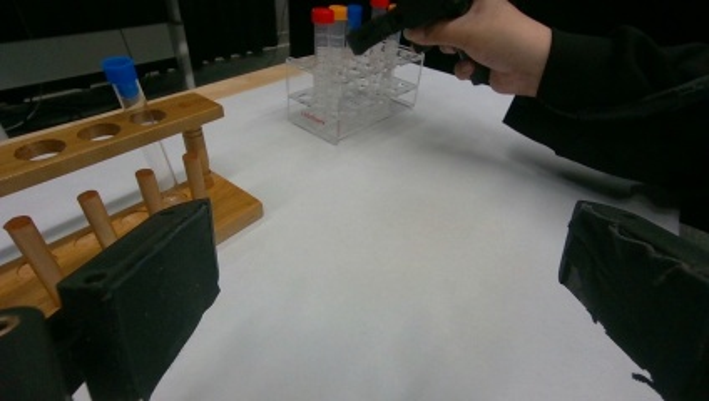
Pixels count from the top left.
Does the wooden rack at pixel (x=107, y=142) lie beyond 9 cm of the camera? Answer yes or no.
yes

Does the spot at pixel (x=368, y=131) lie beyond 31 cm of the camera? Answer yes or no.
yes

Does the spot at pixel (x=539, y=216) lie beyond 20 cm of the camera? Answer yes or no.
yes

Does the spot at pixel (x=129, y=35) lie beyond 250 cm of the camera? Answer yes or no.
no

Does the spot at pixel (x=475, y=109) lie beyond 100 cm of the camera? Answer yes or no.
no

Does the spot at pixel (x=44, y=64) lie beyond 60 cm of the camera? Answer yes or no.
yes

